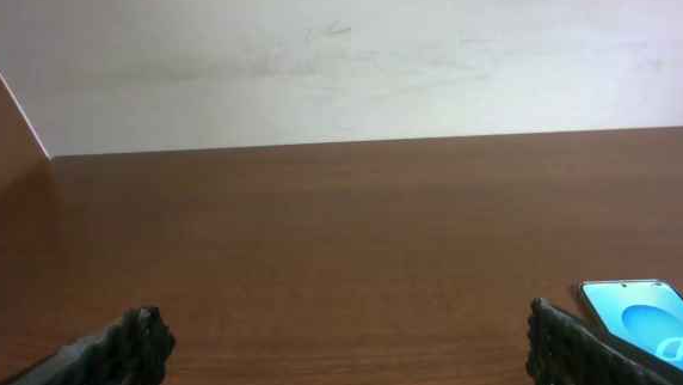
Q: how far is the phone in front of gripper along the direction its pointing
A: About 15.3 cm.
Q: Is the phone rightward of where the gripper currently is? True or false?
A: true
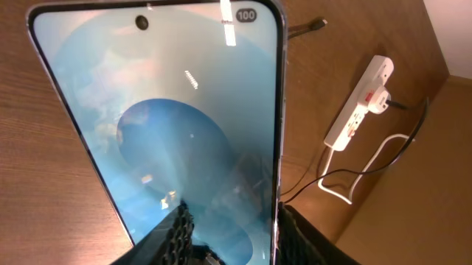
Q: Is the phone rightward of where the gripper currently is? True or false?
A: false
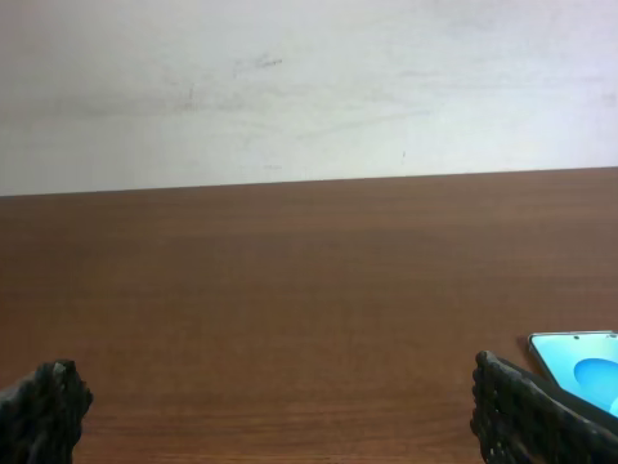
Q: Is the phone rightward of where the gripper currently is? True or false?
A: true
